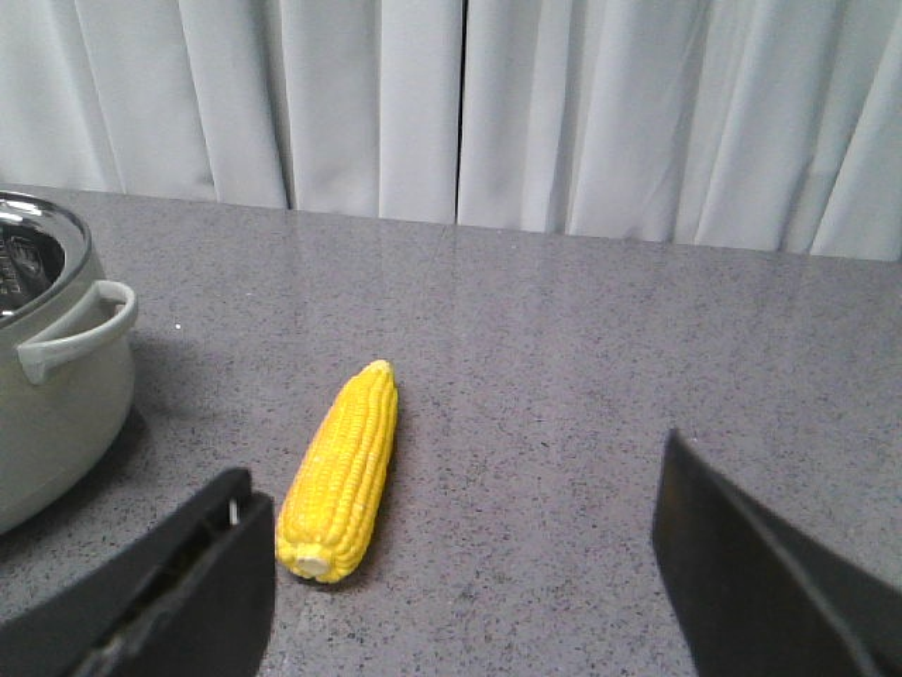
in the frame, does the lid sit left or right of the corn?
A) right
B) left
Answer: B) left
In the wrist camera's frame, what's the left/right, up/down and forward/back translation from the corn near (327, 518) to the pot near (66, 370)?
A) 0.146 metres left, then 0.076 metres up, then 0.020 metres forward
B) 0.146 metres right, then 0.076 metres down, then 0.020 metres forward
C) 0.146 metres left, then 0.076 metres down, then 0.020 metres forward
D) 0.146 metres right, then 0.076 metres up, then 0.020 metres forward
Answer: A) 0.146 metres left, then 0.076 metres up, then 0.020 metres forward
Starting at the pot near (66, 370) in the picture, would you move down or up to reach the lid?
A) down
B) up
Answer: B) up
